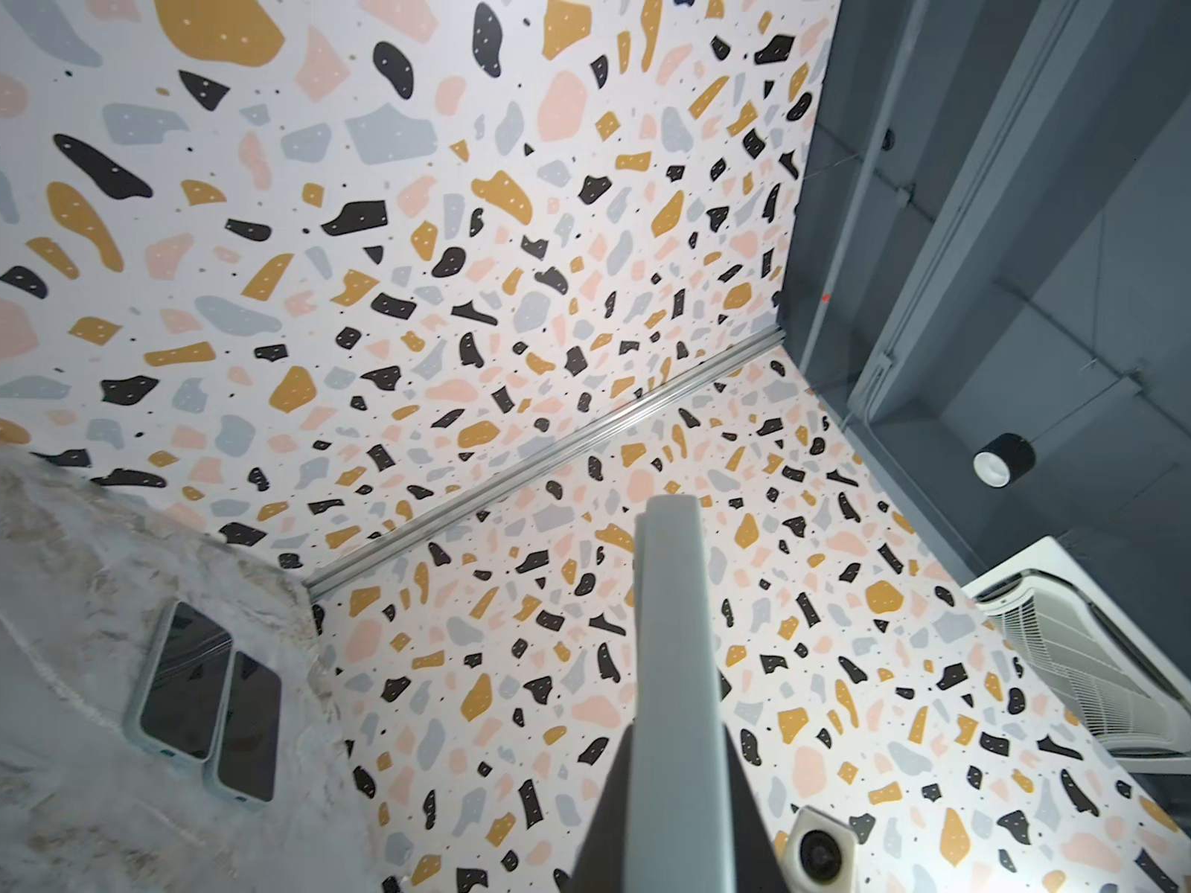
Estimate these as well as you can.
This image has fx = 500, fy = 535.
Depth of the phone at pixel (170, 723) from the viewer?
about 43.3 centimeters

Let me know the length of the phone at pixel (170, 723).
about 14.0 centimeters

